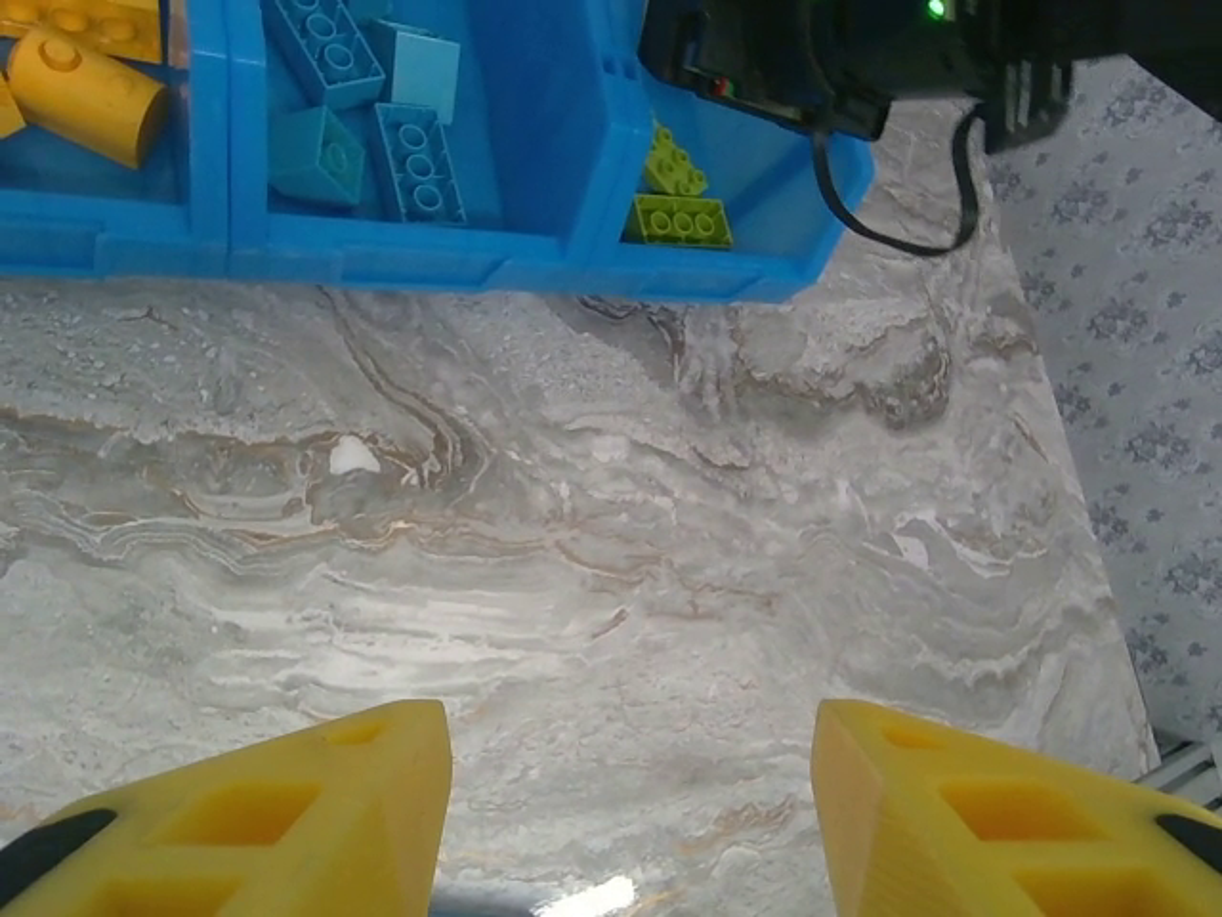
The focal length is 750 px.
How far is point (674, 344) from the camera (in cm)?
44.3
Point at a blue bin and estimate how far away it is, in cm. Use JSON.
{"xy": [83, 214], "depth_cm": 25.3}
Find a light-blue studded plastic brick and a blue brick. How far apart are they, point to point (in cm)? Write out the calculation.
Light-blue studded plastic brick: at (413, 170), depth ≈ 36.4 cm
Blue brick: at (316, 157), depth ≈ 32.4 cm
Gap in the image plane ≈ 3.3 cm
Depth gap = 36.4 − 32.4 = 4.0 cm
Distance = √(gap in the image plane² + depth gap²) = √(3.3² + 4.0²) = 5.2 cm
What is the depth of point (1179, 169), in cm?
61.5
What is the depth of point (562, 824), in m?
0.34
